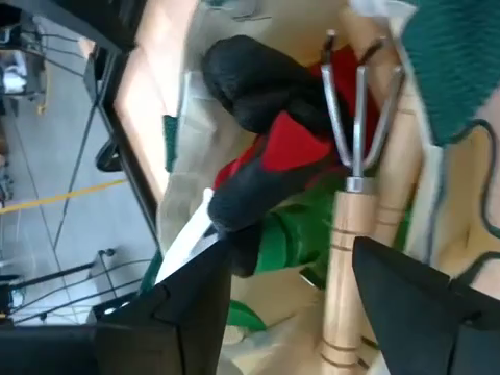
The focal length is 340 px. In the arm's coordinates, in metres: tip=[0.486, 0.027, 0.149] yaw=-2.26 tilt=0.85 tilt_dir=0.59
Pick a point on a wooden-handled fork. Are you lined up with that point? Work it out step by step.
Wooden-handled fork: at (351, 208)
Spot straight below the gripper: (351, 230)
Error right in the picture ≈ -0.001 m
Error up in the picture ≈ 0.009 m
Picture right, in the arm's axes = (cos(yaw), sin(yaw)) = (cos(-2.26), sin(-2.26)) = (-0.636, -0.772)
Picture up, in the arm's axes = (-sin(yaw), cos(yaw)) = (0.772, -0.636)
Move = error right × picture right + error up × picture up = -0.001 × (-0.636, -0.772) + 0.009 × (0.772, -0.636) = (0.008, -0.005) m
Target = tip + move = (0.486, 0.027) + (0.008, -0.005) = (0.494, 0.022) m
Distance to move = √(0.008² + (-0.005)²) = 0.009 m
Lined up (within 0.02 m)? 0.009 < 0.02, so yes
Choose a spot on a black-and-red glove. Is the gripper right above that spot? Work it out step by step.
Black-and-red glove: at (260, 156)
Spot straight below the gripper: (351, 230)
Error right in the picture ≈ -0.021 m
Error up in the picture ≈ 0.029 m
Picture right, in the arm's axes = (cos(yaw), sin(yaw)) = (cos(-2.26), sin(-2.26)) = (-0.636, -0.772)
Picture up, in the arm's axes = (-sin(yaw), cos(yaw)) = (0.772, -0.636)
Move = error right × picture right + error up × picture up = -0.021 × (-0.636, -0.772) + 0.029 × (0.772, -0.636) = (0.036, -0.002) m
Target = tip + move = (0.486, 0.027) + (0.036, -0.002) = (0.522, 0.025) m
Distance to move = √(0.036² + (-0.002)²) = 0.036 m
Lined up (within 0.02 m)? 0.036 ≥ 0.02, so no
